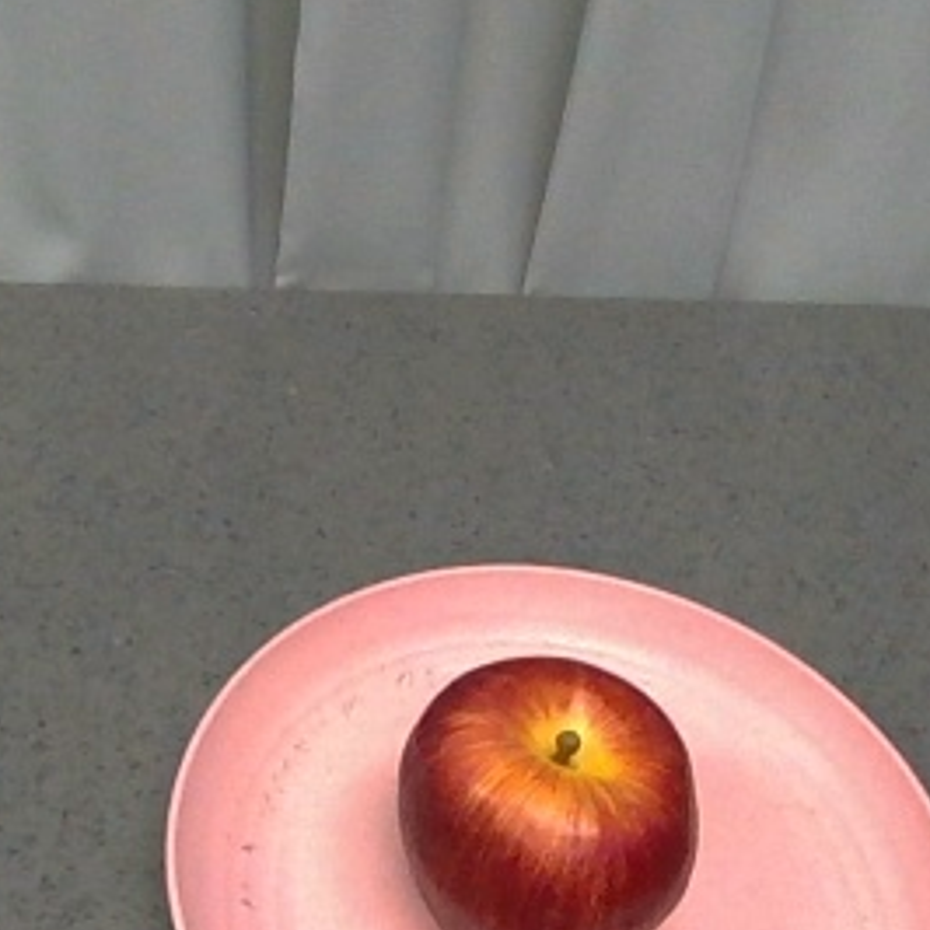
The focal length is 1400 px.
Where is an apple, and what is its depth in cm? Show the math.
Pixel: (543, 774)
Opposite edges: (414, 880), (683, 745)
Size in pixels = √((683 − 414)² + (880 − 745)²) = 301 px
Actual size ≈ 8.0 cm
Depth = focal length × actual size ÷ size in pixels = 1400 × 8.0 ÷ 301 = 37.2 cm
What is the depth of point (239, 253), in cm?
69.2
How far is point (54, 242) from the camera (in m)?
0.689
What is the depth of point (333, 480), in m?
0.574
